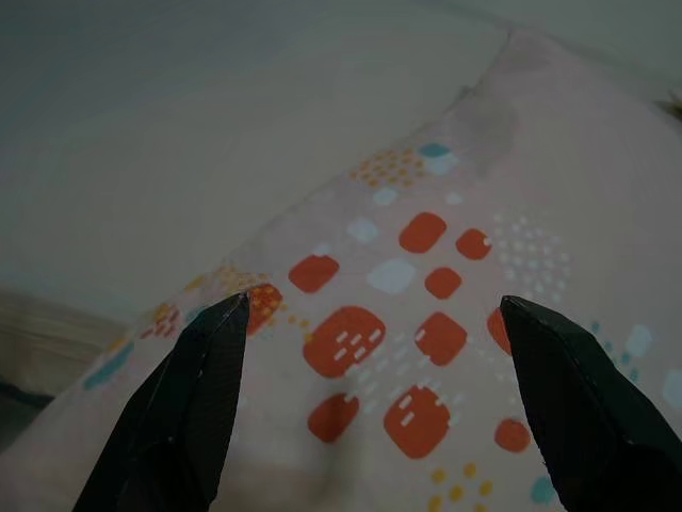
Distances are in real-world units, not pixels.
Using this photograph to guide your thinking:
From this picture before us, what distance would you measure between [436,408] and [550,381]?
174mm

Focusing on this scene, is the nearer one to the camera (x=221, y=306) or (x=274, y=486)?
(x=221, y=306)

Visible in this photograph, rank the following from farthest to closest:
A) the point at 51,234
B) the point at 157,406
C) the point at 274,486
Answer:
the point at 51,234 → the point at 274,486 → the point at 157,406

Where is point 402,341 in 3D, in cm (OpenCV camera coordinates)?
(3.6, 5.4, 25.9)

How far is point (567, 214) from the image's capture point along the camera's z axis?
12.78 inches

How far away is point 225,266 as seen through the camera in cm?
29.9

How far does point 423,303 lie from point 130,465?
22.3cm

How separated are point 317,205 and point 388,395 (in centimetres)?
14.7

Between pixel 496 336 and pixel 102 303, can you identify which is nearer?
pixel 496 336

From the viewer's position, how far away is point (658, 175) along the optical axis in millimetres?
382

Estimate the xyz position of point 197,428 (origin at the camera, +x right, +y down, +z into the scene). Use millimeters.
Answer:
(-25, 30, 74)

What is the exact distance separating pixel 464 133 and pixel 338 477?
291 mm

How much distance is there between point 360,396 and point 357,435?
0.069ft

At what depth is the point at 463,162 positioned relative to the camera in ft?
1.136

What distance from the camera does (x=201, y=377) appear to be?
0.254 ft

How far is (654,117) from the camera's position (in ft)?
1.438

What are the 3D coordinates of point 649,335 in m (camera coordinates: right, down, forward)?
(0.206, 0.057, 0.290)

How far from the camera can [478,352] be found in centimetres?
26.0

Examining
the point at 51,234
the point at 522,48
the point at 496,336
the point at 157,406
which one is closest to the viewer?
the point at 157,406

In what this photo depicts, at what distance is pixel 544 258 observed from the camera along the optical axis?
0.298 meters

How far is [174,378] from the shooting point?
0.251ft

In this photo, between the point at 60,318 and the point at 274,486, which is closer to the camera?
the point at 274,486

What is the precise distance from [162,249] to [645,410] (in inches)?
16.11
